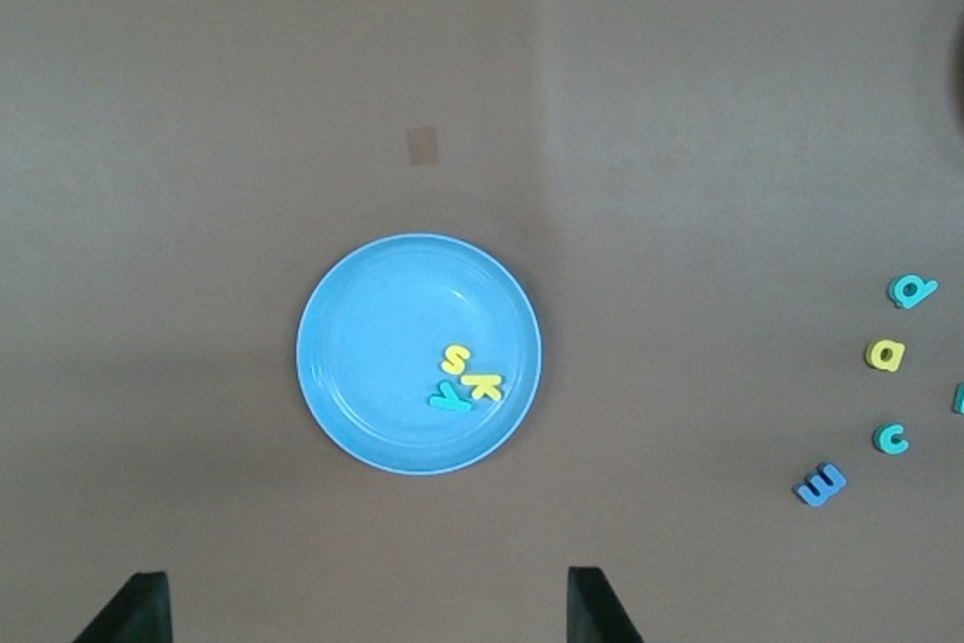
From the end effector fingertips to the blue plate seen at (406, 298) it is 39.9 cm.
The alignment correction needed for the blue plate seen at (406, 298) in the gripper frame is 0.3 cm to the right and 5.2 cm up.
